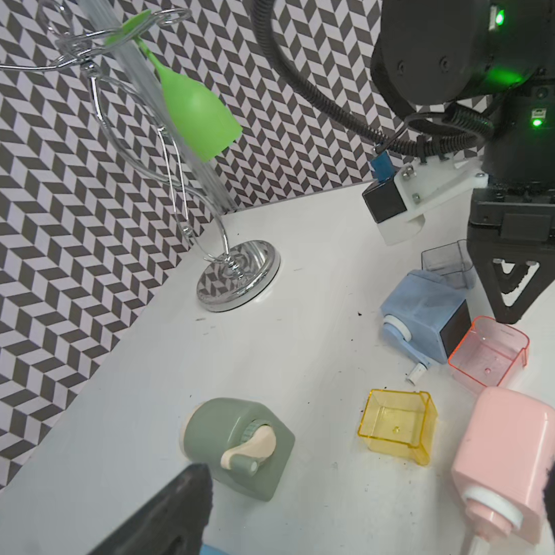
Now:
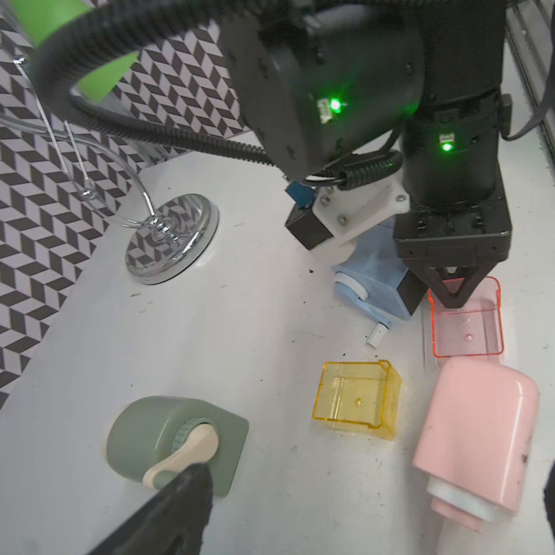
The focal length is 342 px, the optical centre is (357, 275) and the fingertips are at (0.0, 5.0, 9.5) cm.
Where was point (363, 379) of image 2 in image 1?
[401, 410]
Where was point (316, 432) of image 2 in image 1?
[356, 453]
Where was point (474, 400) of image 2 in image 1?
[506, 420]
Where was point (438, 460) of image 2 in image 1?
[474, 465]
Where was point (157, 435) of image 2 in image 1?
[230, 428]
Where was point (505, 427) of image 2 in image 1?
[531, 444]
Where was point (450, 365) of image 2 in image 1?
[486, 392]
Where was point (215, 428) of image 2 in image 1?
[274, 431]
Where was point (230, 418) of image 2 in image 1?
[283, 428]
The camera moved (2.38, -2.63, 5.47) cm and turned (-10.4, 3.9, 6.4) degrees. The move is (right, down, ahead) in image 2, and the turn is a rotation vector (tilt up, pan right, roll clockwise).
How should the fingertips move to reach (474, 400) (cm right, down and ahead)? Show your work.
Match in image 1: (506, 420)
Lens distortion: small
With the camera's turn undone = (506, 420) rotated by (10.4, -3.9, -6.4) degrees = (483, 334)
Shift in y = 334 - 400 = -66 px
Pixels from centre = 334 - 275 = 59 px
Depth = (focal length · move down - pixels from centre · move ahead) / shift = (342 · (-2.63) - 59 · 5.47) / (-66) = (-899.46 - 322.73) / (-66) = -1222.19 / (-66) = 18.5 cm
Right of the camera ≈ 6.3 cm
Down from the camera ≈ 6.3 cm
From the fingertips = (right, down, depth) - fingertips = (6.3, 6.3, 18.5) - (0.0, 5.0, 9.5) = (6.3, 1.3, 9.0) cm
Between the fingers? no
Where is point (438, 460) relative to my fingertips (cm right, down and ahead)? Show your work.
Match in image 1: (474, 465)
Lens distortion: small
With the camera's turn undone = (474, 465) rotated by (10.4, -3.9, -6.4) degrees = (456, 376)
Shift in y = 376 - 460 = -84 px
Pixels from centre = 376 - 275 = 101 px
Depth = (focal length · move down - pixels from centre · move ahead) / shift = (342 · (-2.63) - 101 · 5.47) / (-84) = (-899.46 - 552.47) / (-84) = -1451.93 / (-84) = 17.3 cm
Right of the camera ≈ 4.0 cm
Down from the camera ≈ 8.7 cm
From the fingertips = (right, down, depth) - fingertips = (4.0, 8.7, 17.3) - (0.0, 5.0, 9.5) = (4.0, 3.7, 7.8) cm
Between the fingers? no
